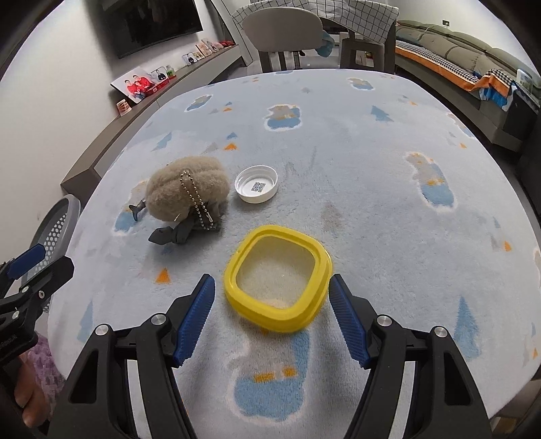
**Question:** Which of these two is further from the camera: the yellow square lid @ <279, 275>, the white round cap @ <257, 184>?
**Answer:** The white round cap

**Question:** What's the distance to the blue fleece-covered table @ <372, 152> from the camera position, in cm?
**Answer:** About 20.2 cm

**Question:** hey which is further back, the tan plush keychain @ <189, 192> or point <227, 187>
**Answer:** Point <227, 187>

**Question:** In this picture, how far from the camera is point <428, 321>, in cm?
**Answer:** About 10.5 cm

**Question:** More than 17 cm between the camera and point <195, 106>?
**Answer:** Yes

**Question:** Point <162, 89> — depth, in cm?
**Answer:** About 87.2 cm

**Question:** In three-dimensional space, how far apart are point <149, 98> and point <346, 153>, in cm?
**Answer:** About 116.0 cm

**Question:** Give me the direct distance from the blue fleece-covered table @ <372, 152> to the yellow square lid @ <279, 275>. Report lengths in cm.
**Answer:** About 17.1 cm

